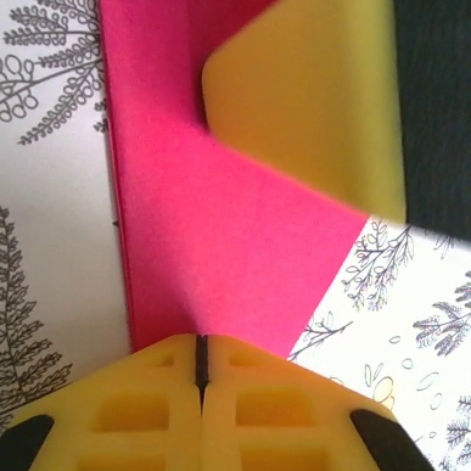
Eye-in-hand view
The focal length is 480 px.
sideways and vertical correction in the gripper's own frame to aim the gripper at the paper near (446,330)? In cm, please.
7.9 cm to the right / 3.5 cm down
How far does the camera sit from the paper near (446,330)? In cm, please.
15.0 cm
